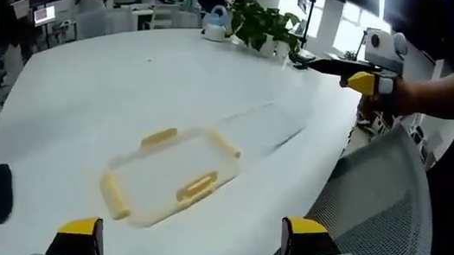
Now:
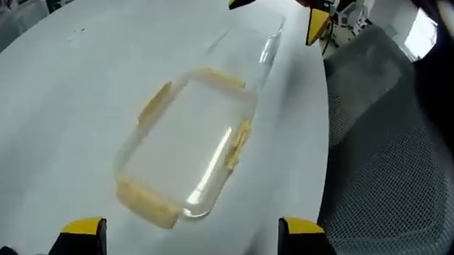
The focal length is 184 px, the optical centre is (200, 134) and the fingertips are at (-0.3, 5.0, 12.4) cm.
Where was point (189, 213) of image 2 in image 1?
[135, 219]
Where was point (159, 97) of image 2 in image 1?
[164, 135]
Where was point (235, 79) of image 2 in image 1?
[233, 147]
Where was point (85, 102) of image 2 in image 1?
[119, 114]
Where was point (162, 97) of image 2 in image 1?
[167, 136]
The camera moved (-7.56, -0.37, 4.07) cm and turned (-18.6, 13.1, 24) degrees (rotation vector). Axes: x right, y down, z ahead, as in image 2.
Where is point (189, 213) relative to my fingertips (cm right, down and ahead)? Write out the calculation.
In image 1: (135, 219)
Lens distortion: significant, but it mostly cancels in the depth
Without the rotation = (135, 219) rotated by (18.6, -13.1, -24) degrees = (123, 186)
Disparity in x = 123 - 189 = -66 px
Pixels from centre = 123 - 200 = -77 px
Depth = (focal length × move right - pixels from centre × move ahead) / disparity = (184 × (-7.56) - (-77) × 4.07) / (-66) = (-1391.04 - (-313.39)) / (-66) = -1077.65 / (-66) = 16.3 cm
Right of the camera ≈ -1.0 cm
Down from the camera ≈ 7.5 cm
From the fingertips = (right, down, depth) - fingertips = (-1.0, 7.5, 16.3) - (-0.3, 5.0, 12.4) = (-0.7, 2.5, 3.9) cm
Would closing now pinch that exact spot? no
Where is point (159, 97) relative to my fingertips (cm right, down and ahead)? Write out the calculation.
In image 1: (164, 135)
Lens distortion: small
Without the rotation = (164, 135) rotated by (18.6, -13.1, -24) degrees = (107, 99)
Disparity in x = 107 - 159 = -52 px
Pixels from centre = 107 - 200 = -93 px
Depth = (focal length × move right - pixels from centre × move ahead) / disparity = (184 × (-7.56) - (-93) × 4.07) / (-52) = (-1391.04 - (-378.51)) / (-52) = -1012.53 / (-52) = 19.5 cm
Right of the camera ≈ -4.4 cm
Down from the camera ≈ -4.1 cm
From the fingertips = (right, down, depth) - fingertips = (-4.4, -4.1, 19.5) - (-0.3, 5.0, 12.4) = (-4.1, -9.1, 7.1) cm
Would closing now pinch that exact spot? no
